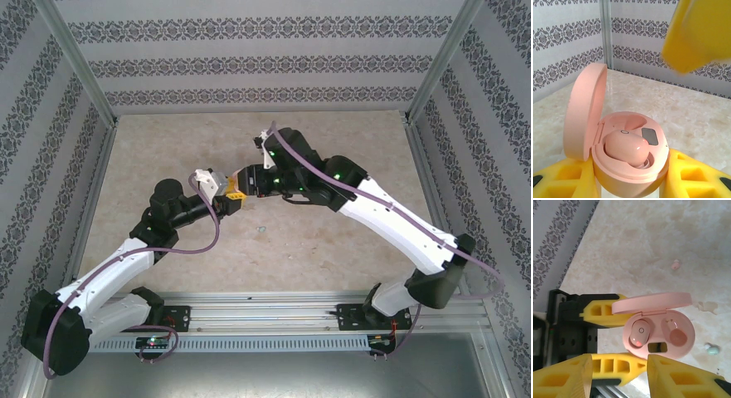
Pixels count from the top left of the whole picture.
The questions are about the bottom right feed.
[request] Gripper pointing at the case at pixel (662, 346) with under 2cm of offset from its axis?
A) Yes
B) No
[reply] B)
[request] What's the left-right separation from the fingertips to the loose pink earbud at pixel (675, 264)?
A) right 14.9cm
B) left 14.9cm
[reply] A)
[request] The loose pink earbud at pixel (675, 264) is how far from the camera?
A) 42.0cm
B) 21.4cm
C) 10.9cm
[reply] A)
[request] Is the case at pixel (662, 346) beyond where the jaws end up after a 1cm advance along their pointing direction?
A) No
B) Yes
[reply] B)
